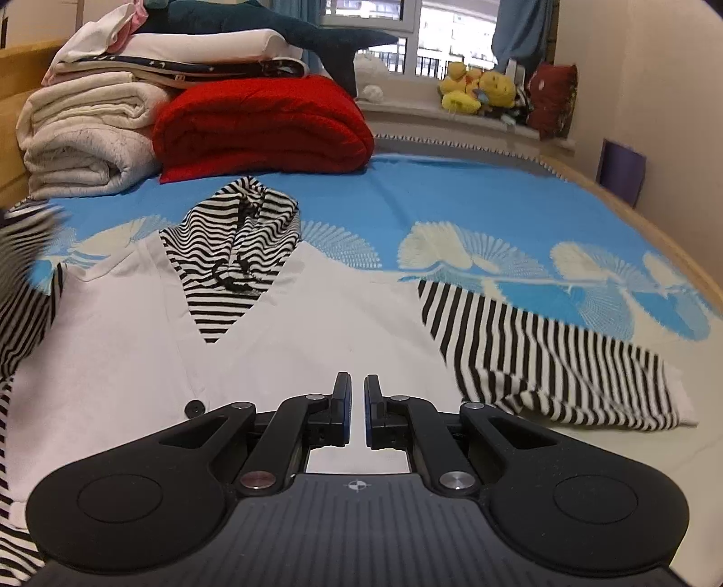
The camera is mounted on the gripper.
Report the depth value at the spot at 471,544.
1.6 in.

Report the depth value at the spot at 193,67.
26.6 in.

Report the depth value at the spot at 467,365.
12.6 in.

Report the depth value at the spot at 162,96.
27.4 in.

